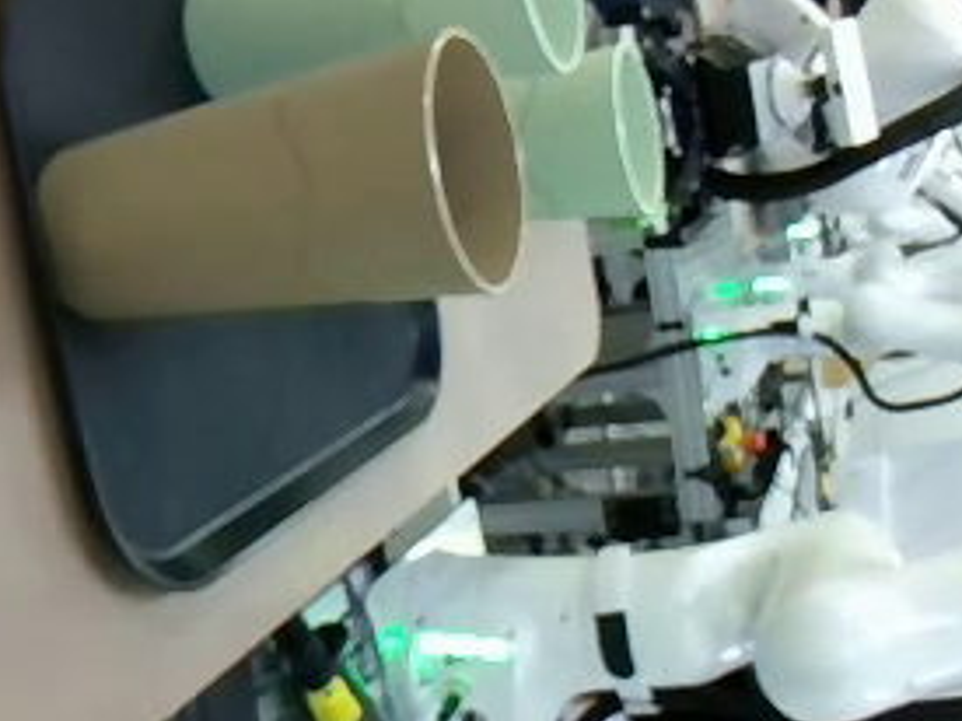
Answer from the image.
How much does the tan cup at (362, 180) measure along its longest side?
That's around 164 mm.
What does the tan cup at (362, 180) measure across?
70 mm or so.
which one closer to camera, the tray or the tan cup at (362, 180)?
The tan cup is in front.
